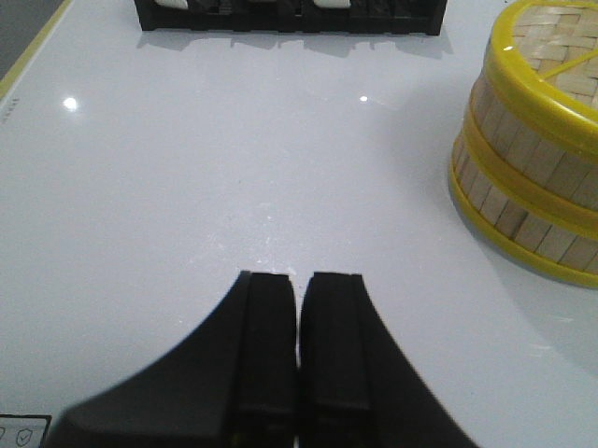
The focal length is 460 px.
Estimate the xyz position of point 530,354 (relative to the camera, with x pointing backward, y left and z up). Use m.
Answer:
(-0.329, -0.164, -0.107)

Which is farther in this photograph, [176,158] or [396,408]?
[176,158]

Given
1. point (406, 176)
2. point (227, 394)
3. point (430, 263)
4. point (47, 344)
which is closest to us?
point (227, 394)

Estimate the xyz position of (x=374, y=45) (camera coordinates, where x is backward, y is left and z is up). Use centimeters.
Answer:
(-60.6, -9.8, 20.8)

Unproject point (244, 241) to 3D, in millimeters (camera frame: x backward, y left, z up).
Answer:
(-393, 48, -33)

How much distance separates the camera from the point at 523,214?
35.3 centimetres

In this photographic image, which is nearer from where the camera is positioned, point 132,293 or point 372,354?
point 372,354

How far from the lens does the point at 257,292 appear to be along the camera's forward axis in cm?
10.5

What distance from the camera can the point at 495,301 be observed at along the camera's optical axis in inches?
14.02

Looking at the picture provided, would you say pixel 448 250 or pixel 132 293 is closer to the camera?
pixel 132 293

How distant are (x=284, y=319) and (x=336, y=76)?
50.0cm

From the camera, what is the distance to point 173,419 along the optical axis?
0.064 m

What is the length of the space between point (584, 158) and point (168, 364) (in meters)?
0.302

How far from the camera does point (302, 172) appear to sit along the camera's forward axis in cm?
45.0

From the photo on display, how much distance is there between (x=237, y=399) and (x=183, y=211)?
355 mm

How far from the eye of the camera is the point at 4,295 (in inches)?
14.01

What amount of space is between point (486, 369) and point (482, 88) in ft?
0.694

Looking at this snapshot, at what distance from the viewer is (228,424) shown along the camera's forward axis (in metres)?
0.067

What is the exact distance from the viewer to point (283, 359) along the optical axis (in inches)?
3.29

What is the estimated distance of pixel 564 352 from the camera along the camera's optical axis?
330mm

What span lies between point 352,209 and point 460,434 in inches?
13.88

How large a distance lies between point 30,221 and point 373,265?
30.0 centimetres

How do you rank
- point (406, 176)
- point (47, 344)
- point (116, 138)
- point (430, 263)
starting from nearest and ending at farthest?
point (47, 344)
point (430, 263)
point (406, 176)
point (116, 138)
